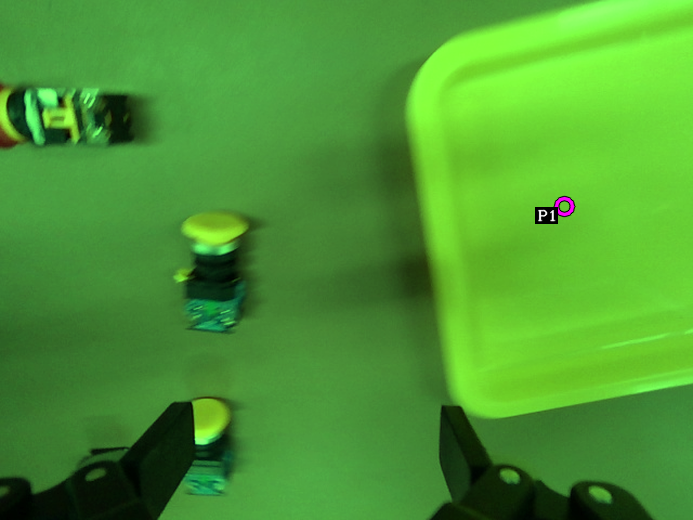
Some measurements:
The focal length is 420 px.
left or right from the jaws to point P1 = right
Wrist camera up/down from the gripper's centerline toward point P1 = up
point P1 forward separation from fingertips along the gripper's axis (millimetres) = 130
